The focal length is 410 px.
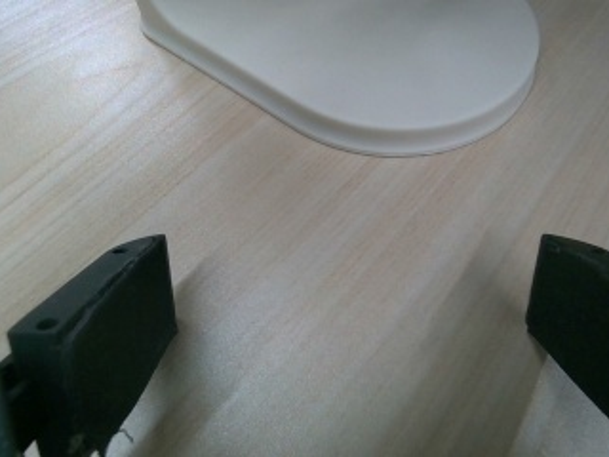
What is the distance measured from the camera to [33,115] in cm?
13.4

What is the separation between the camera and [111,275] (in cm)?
6.8

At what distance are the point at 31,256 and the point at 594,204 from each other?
0.513 feet

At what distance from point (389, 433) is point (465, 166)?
7.8cm

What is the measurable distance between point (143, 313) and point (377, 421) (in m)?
0.055

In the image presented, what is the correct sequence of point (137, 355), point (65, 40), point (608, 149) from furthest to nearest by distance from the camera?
point (65, 40), point (608, 149), point (137, 355)

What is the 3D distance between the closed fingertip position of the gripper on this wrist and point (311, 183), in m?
0.024

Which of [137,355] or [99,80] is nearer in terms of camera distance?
[137,355]

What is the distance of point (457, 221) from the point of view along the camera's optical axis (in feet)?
0.374

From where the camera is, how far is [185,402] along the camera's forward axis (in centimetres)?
9.3

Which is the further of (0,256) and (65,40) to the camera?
(65,40)

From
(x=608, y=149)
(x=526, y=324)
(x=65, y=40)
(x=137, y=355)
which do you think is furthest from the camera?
(x=65, y=40)

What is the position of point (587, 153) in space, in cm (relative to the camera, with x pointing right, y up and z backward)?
(8.6, 2.3, -12.4)

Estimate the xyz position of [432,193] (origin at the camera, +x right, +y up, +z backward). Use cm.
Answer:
(3.7, 1.0, -11.9)

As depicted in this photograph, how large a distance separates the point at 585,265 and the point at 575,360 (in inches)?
0.73

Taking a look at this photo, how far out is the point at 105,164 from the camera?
0.410 ft

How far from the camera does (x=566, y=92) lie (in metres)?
0.137

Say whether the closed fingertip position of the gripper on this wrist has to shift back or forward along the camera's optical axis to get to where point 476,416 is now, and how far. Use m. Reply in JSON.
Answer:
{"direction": "back", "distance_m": 0.023}

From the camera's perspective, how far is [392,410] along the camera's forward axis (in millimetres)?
91

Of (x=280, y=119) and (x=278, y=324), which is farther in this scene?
(x=280, y=119)

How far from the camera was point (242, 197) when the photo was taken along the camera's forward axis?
0.119 metres

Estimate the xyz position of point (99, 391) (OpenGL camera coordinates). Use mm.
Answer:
(-30, -24, -61)

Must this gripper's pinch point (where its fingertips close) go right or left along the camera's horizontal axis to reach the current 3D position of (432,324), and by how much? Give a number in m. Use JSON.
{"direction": "right", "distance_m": 0.020}

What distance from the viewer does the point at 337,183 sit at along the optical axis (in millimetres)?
121

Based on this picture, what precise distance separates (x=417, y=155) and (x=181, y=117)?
7.6 centimetres

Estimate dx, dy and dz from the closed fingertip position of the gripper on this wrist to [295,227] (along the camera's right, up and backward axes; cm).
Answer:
(-1.4, 0.8, -0.1)
